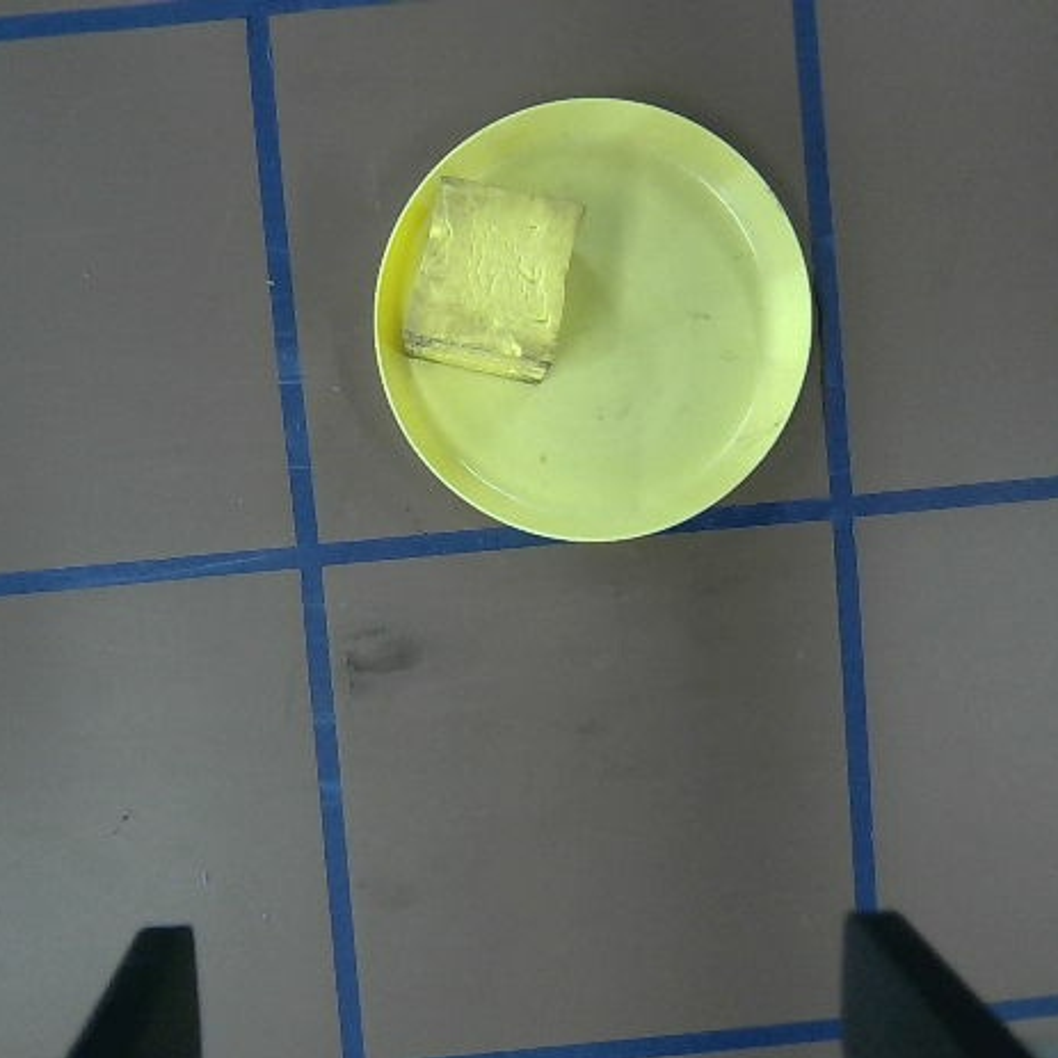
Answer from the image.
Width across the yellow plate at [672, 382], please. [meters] 0.184m
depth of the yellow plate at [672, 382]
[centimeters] 46.0cm
